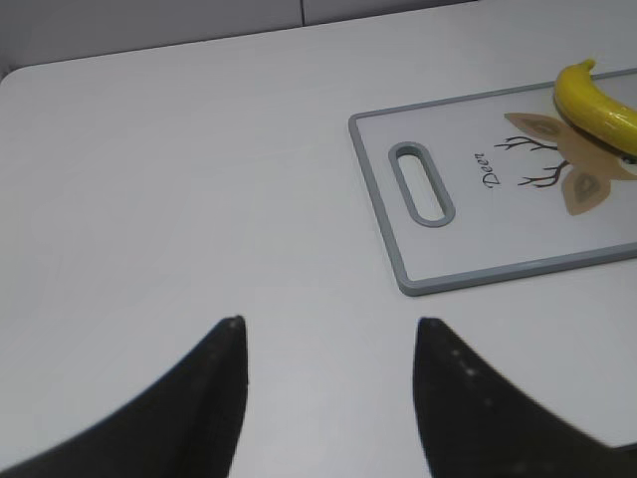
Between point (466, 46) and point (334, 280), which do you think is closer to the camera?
point (334, 280)

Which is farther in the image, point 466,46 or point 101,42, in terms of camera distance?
point 101,42

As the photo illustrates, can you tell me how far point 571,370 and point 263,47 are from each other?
0.504 metres

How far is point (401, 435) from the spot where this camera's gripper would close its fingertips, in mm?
234

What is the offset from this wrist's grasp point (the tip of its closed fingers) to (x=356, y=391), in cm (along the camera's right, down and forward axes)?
(2.3, 8.5, 22.3)

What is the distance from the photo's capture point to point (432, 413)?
0.336 ft

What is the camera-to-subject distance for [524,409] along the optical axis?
79 mm

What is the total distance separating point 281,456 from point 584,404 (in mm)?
204

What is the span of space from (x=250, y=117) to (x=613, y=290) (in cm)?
38.5

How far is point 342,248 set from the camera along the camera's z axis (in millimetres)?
421

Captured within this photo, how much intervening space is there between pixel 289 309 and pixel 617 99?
1.331 feet

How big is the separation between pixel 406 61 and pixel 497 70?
0.104m

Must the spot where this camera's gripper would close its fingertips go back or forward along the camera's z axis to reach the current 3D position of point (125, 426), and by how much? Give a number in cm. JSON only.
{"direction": "back", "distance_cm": 4.7}

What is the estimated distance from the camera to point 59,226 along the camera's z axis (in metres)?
0.460

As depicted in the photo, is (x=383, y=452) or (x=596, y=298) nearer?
(x=383, y=452)

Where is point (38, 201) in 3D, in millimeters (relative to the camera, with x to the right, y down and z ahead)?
(-277, -22, 482)

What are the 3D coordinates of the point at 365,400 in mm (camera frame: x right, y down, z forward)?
(31, 122, 338)

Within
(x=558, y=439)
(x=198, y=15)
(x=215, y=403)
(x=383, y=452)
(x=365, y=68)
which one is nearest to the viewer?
(x=558, y=439)

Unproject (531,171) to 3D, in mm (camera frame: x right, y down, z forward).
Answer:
(195, -49, 455)

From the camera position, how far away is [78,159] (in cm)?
51.7

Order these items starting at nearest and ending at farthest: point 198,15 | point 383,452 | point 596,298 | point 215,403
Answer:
point 215,403 → point 383,452 → point 596,298 → point 198,15

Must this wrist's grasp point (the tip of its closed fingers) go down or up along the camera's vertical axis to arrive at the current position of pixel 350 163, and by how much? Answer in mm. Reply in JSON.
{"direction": "up", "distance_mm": 93}

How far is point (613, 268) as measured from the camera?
15.45 inches

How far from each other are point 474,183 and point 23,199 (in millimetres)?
435

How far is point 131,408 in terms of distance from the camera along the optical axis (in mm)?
79

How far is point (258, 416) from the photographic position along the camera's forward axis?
337 millimetres

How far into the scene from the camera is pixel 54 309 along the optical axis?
40.3cm
